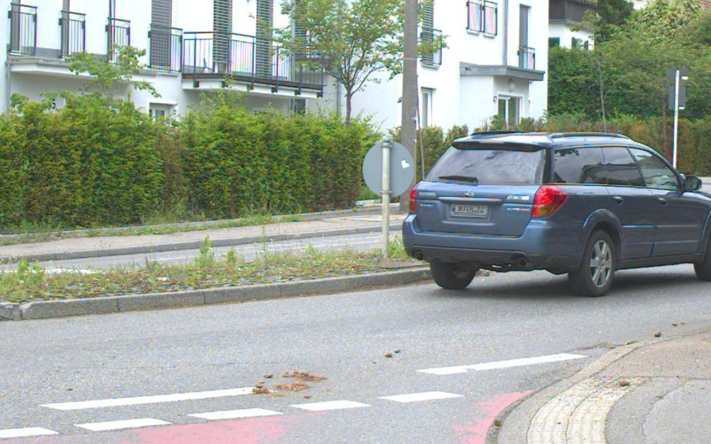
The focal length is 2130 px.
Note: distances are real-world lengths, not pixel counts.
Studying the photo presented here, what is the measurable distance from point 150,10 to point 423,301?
28.6 m

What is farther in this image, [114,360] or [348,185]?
[348,185]

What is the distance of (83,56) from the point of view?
44883 millimetres

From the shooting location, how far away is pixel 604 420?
459 inches

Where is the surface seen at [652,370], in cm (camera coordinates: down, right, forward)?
(95, 190, 1361)

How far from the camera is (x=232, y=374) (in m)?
13.7

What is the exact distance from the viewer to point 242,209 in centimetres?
3680

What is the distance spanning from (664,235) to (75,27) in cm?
2577

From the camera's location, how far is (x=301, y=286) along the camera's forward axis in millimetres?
19346

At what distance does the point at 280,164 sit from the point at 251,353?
22.9 m

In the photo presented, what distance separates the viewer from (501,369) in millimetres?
13984

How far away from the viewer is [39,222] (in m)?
32.7

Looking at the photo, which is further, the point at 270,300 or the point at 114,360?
the point at 270,300

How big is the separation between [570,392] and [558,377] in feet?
2.60

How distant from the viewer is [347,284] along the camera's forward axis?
19.9m

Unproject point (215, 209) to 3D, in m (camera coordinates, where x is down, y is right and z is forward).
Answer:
(-0.22, -2.37, 36.26)

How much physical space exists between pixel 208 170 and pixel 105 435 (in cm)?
2526

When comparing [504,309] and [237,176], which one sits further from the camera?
[237,176]

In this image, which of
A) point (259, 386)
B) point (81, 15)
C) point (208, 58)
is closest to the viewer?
point (259, 386)

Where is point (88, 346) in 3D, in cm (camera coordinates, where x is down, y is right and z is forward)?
(88, -190, 1527)

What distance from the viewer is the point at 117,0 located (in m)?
45.7

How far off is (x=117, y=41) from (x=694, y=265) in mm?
26249

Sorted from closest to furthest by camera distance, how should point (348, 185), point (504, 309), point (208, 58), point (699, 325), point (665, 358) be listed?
1. point (665, 358)
2. point (699, 325)
3. point (504, 309)
4. point (348, 185)
5. point (208, 58)
